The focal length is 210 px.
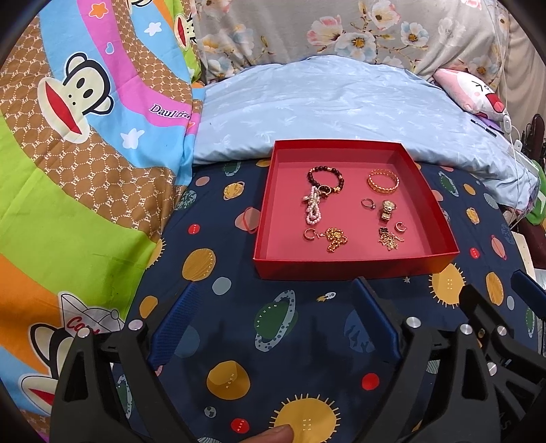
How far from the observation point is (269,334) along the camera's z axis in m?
0.20

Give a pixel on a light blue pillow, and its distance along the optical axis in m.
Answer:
[334, 105], 0.479 m

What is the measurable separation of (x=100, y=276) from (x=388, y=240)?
1.264 feet

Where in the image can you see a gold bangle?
(383, 181)

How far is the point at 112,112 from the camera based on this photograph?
1.005 ft

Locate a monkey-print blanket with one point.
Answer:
[75,143]

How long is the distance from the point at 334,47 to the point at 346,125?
30.17 inches

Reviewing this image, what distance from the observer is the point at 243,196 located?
34.4cm

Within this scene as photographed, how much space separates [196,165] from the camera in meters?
0.41

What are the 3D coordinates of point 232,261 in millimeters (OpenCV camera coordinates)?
(-52, 51, 266)

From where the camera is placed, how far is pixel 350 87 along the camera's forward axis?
1.949 feet

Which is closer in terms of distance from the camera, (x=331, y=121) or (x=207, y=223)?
(x=207, y=223)

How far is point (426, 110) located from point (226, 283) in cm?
75.7

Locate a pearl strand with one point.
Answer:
(313,208)

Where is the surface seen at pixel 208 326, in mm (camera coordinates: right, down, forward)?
(-74, 121, 210)

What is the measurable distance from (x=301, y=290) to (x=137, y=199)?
0.30m

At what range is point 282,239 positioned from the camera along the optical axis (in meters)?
0.28

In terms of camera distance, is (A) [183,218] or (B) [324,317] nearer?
(B) [324,317]

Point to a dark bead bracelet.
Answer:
[324,177]

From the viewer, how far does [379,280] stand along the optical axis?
219 millimetres

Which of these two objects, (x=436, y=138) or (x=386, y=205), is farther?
(x=436, y=138)

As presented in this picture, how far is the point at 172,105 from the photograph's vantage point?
0.45 m

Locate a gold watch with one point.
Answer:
[387, 210]
